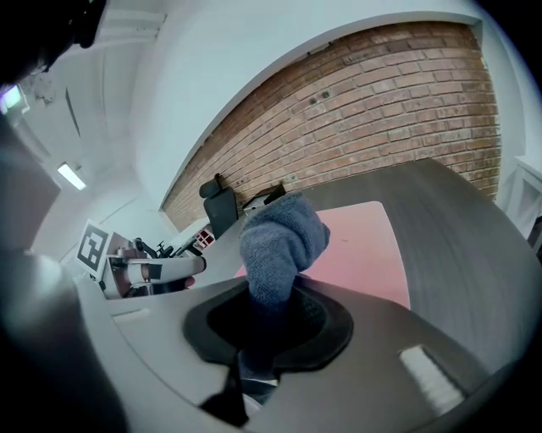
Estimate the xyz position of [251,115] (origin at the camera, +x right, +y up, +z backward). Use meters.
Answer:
(-0.117, 0.614, -0.707)

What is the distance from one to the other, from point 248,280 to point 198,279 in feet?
1.766

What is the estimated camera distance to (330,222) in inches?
15.79

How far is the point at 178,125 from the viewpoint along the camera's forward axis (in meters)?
0.873

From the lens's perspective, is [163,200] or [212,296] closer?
[212,296]

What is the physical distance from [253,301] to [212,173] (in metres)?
1.327

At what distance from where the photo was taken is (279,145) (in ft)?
2.436

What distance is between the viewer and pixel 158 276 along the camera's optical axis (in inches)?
5.06

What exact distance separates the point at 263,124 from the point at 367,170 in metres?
0.662

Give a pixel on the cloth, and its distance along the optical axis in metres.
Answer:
[281,241], 0.087 metres

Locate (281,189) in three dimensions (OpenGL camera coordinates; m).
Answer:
(0.084, 0.143, -0.862)

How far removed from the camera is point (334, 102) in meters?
0.474

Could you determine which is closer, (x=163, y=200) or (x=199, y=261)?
(x=199, y=261)

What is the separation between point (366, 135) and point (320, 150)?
251mm

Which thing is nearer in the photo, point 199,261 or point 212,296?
point 212,296

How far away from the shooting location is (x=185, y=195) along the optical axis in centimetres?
182.7

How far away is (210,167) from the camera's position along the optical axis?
3.817ft

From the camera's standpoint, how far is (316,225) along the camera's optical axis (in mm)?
99
